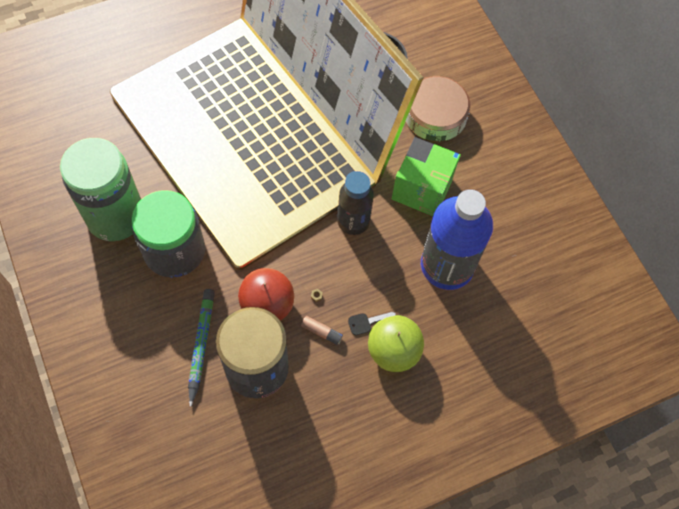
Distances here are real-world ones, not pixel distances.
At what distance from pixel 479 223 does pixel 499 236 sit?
16.1cm

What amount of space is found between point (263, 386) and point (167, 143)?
0.362 meters

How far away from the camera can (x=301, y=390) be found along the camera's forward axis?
38.58 inches

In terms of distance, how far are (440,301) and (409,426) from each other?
0.160 meters

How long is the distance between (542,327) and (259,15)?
0.553 metres

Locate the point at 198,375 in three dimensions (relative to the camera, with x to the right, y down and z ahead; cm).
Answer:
(-16.3, 14.0, 97.1)

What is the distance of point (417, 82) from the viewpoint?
92.2 cm

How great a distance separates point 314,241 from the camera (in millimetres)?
1058

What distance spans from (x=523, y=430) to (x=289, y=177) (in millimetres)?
424

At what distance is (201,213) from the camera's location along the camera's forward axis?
1.056 meters

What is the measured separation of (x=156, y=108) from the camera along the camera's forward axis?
111.6 cm

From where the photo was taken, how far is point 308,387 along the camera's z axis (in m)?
0.982

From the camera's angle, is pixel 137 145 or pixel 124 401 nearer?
pixel 124 401

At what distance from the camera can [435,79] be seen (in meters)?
1.121

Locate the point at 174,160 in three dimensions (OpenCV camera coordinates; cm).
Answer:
(-21.3, -12.0, 108.5)

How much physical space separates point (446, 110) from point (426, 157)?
0.098 m

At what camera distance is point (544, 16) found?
1352 millimetres

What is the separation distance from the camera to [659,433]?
5.659 feet

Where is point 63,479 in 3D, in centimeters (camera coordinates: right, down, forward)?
(-52.0, 42.3, 158.4)

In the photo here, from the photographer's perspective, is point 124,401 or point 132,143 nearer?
point 124,401
